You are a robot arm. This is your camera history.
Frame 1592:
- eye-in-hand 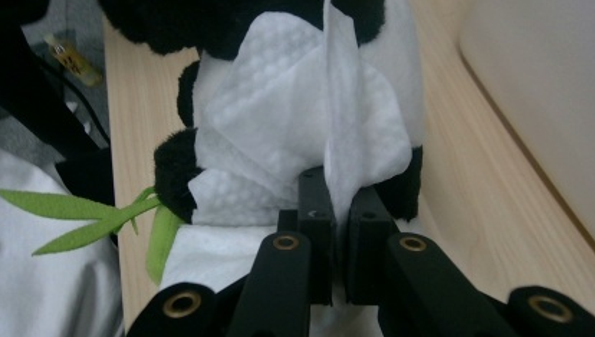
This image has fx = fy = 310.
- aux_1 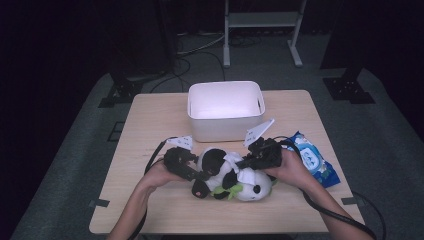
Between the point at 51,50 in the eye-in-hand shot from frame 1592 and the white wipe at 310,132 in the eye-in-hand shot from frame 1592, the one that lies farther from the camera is the point at 51,50 in the eye-in-hand shot from frame 1592.
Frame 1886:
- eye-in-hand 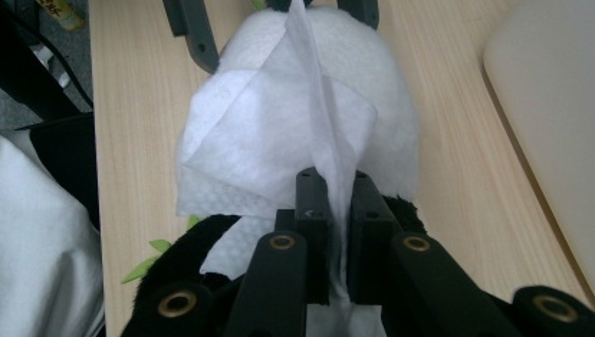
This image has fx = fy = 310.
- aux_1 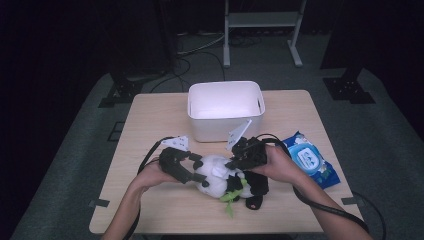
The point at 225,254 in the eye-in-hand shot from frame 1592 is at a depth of 0.113 meters.
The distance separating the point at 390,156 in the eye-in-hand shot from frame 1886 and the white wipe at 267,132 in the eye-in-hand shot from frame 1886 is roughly 0.051 meters.
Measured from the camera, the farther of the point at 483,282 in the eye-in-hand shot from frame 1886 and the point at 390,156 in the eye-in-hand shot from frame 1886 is the point at 483,282 in the eye-in-hand shot from frame 1886.
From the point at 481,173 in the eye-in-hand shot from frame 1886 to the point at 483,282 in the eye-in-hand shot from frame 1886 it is 0.079 meters.
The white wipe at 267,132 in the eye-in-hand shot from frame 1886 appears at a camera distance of 0.106 meters.
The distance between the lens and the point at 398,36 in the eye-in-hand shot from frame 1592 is 0.123 meters.
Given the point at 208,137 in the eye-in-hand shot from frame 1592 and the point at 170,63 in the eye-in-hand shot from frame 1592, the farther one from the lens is the point at 170,63 in the eye-in-hand shot from frame 1592.
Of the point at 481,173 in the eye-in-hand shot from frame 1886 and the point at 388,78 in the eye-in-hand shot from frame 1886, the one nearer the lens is the point at 388,78 in the eye-in-hand shot from frame 1886.
